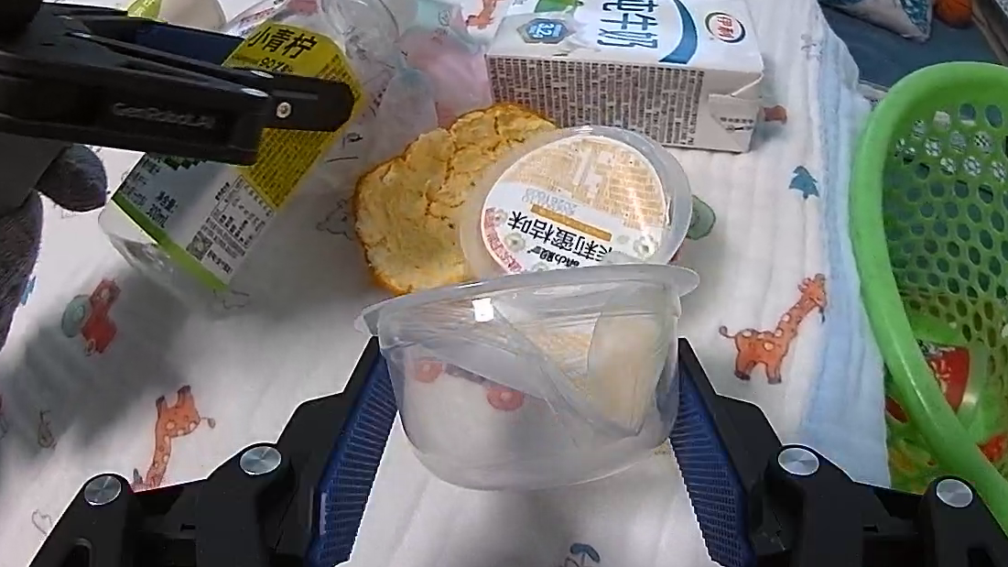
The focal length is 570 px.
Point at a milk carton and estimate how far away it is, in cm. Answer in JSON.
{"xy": [624, 65], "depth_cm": 20.2}
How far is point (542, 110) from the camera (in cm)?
22.4
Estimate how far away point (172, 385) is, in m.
0.169
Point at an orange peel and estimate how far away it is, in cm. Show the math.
Position in the image: (432, 193)
Endpoints: (381, 287), (484, 107)
Span in the image = √((484 - 381)² + (287 - 107)²) = 207 px
Actual span ≈ 7.2 cm
Distance = focal length × actual span / span in the image = 570 × 7.2 / 207 = 19.8 cm
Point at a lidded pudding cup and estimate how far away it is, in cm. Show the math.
Position in the image: (579, 202)
Endpoints: (465, 206), (688, 185)
Span in the image = √((688 - 465)² + (206 - 185)²) = 224 px
Actual span ≈ 7.0 cm
Distance = focal length × actual span / span in the image = 570 × 7.0 / 224 = 17.8 cm
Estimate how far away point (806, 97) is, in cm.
24.1
